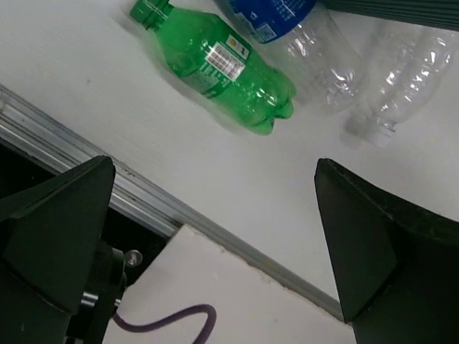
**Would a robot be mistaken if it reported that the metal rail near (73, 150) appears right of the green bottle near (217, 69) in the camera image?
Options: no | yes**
yes

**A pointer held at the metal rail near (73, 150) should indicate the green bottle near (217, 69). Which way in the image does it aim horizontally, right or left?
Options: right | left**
right

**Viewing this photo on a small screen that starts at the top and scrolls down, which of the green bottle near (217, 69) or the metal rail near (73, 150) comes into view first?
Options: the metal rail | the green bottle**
the green bottle

